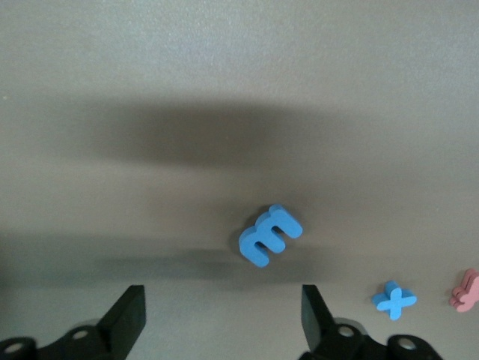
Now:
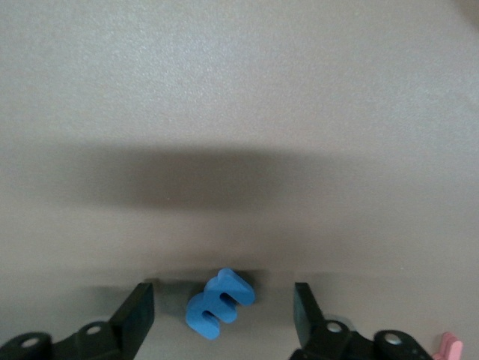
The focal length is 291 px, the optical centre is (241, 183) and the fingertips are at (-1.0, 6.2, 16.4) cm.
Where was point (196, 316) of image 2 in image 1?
[249, 247]
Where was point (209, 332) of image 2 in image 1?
[259, 261]
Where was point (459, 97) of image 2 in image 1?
out of view
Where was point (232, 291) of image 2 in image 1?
[282, 224]
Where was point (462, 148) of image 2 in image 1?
out of view
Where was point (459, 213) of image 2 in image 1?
out of view
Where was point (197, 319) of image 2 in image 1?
[250, 250]
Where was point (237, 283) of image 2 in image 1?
[287, 216]
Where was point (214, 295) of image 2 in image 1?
[266, 228]
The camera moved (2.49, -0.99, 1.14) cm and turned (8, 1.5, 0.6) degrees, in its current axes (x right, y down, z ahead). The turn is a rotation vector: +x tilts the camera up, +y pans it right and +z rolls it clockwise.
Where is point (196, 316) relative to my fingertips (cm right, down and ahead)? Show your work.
In image 1: (249, 247)
Lens distortion: small
Corrected for the turn = (249, 247) rotated by (-8, -1.5, -0.6) degrees = (242, 291)
Parallax in x = 242 - 196 = 46 px
Pixels from centre = 242 - 241 = 1 px
Depth = (focal length * move right - pixels from centre * move ahead) / parallax = (291 * 2.49 - 1 * 1.14) / 46 = (724.59 - 1.14) / 46 = 723.45 / 46 = 15.7 cm
Right of the camera = (x - centre x) * depth / focal length = (196 - 241) * 15.7 / 291 = -2.4 cm
Down from the camera = (y - centre y) * depth / focal length = (316 - 183) * 15.7 / 291 = 7.2 cm
Offset = (right, down, depth) - fingertips = (-2.4, 7.2, 15.7) - (-1.0, 6.2, 16.4) = (-1.4, 1.0, -0.7) cm
Between the fingers? yes
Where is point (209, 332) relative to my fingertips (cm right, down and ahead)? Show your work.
In image 1: (259, 261)
Lens distortion: small
Corrected for the turn = (259, 261) rotated by (-8, -1.5, -0.6) degrees = (253, 306)
Parallax in x = 253 - 209 = 44 px
Pixels from centre = 253 - 241 = 12 px
Depth = (focal length * move right - pixels from centre * move ahead) / parallax = (291 * 2.49 - 12 * 1.14) / 44 = (724.59 - 13.68) / 44 = 710.91 / 44 = 16.2 cm
Right of the camera = (x - centre x) * depth / focal length = (209 - 241) * 16.2 / 291 = -1.8 cm
Down from the camera = (y - centre y) * depth / focal length = (332 - 183) * 16.2 / 291 = 8.3 cm
Offset = (right, down, depth) - fingertips = (-1.8, 8.3, 16.2) - (-1.0, 6.2, 16.4) = (-0.8, 2.1, -0.2) cm
Between the fingers? no
